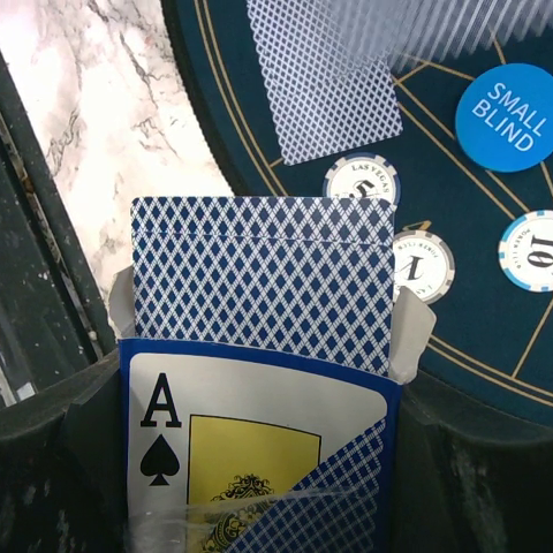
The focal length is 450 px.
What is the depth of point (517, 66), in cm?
21.2
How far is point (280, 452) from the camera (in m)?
0.102
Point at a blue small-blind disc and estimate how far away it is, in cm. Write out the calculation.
Position in the image: (512, 115)
Edges: (512, 63), (512, 171)
Apparent size = 171 - 63 = 108 px
True size ≈ 5.1 cm
Depth = focal length · true size / apparent size = 450 · 5.1 / 108 = 21.2 cm
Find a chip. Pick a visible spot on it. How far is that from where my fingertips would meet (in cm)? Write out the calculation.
Where the fingertips would meet: at (258, 339), depth ≈ 14.9 cm
Chip: at (543, 247), depth ≈ 21.9 cm
Forward = object depth - fingertip depth = 21.9 - 14.9 = 7.0 cm
Right of the fingertips ≈ 13.6 cm
Down from the fingertips ≈ -3.5 cm
Total distance = √(forward² + right² + down²) = √(7.0² + 13.6² + (-3.5)²) = 15.7 cm
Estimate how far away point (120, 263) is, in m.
0.274
